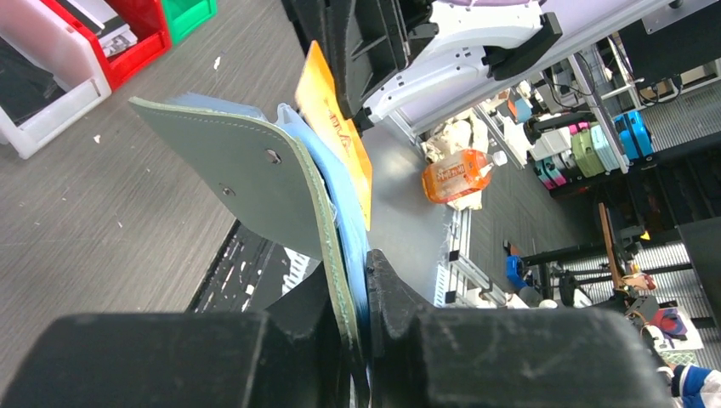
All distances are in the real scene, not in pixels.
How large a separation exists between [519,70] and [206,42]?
48.4 cm

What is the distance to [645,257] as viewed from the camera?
3.541 m

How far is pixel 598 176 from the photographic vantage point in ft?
14.819

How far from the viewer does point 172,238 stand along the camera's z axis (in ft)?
1.493

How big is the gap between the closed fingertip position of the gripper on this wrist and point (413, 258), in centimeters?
68.0

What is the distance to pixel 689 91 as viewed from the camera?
4182 millimetres

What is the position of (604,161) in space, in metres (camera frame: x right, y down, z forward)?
(2.903, -0.538, 4.319)

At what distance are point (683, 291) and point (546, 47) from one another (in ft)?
13.135

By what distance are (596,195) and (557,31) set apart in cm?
566.0

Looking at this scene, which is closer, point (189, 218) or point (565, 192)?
point (189, 218)

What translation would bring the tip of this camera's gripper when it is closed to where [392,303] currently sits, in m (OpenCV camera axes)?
(0.010, 0.005, -0.064)

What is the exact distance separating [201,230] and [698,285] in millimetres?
4287

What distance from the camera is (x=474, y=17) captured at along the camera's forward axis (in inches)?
15.77

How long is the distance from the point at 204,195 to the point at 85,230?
0.474 feet

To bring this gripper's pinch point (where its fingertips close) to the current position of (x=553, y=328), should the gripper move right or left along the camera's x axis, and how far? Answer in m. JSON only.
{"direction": "right", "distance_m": 0.020}

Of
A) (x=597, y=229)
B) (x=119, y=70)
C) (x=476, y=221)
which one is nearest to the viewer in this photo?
(x=119, y=70)

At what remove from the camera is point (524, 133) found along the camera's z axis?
4.888 feet

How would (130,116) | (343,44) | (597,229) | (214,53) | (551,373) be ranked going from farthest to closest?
(597,229), (214,53), (130,116), (343,44), (551,373)

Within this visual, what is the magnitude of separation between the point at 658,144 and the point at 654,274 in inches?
67.23

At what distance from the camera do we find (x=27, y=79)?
0.374m

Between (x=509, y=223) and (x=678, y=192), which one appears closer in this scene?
(x=509, y=223)

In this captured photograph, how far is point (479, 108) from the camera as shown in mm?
1347

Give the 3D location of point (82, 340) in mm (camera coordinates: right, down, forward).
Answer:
(-25, 12, 32)

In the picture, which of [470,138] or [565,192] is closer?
[470,138]

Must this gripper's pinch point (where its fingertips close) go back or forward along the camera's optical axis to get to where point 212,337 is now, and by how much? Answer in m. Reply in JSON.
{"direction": "back", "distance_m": 0.117}

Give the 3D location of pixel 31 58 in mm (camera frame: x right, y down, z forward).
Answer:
(-361, -163, 401)

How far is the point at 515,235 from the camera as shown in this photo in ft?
12.557
